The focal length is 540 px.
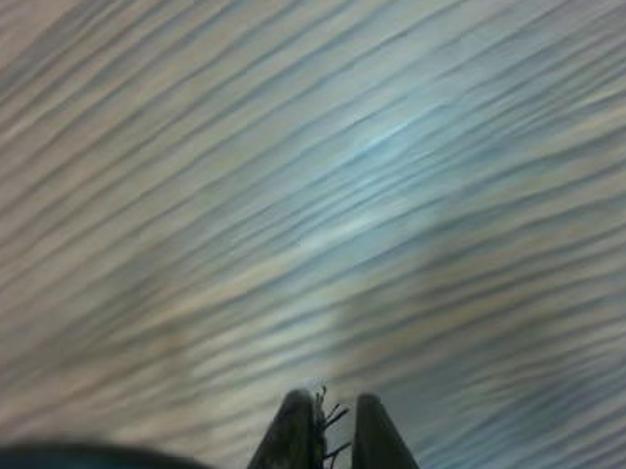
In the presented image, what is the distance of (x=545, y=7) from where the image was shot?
0.531 ft

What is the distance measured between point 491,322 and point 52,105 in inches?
6.66

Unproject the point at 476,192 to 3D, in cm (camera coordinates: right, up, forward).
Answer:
(5.1, 1.3, 16.7)

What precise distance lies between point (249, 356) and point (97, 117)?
0.099 meters

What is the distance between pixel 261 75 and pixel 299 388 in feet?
0.342

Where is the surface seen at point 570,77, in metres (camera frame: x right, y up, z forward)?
(0.079, 0.048, 0.160)

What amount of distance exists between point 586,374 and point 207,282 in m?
0.124

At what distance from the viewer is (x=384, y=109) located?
0.173m

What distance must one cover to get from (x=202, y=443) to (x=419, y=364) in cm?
7.8

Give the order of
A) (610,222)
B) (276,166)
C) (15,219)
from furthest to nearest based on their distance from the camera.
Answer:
1. (15,219)
2. (276,166)
3. (610,222)

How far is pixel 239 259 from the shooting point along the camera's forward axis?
0.183 metres

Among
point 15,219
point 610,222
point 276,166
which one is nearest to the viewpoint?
point 610,222

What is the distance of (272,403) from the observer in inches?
7.13

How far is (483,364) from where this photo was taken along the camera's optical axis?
166 millimetres

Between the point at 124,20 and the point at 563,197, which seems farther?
the point at 124,20

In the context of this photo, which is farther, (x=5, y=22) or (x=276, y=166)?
(x=5, y=22)

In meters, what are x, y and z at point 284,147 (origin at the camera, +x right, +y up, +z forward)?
(-0.009, 0.029, 0.180)

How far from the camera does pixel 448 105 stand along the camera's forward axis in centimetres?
16.8

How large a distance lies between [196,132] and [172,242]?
1.51 inches

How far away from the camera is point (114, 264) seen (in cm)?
19.3

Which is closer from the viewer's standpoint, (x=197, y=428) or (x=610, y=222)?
(x=610, y=222)

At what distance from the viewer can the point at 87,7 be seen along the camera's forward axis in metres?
0.196

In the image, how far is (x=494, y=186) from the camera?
6.51 inches
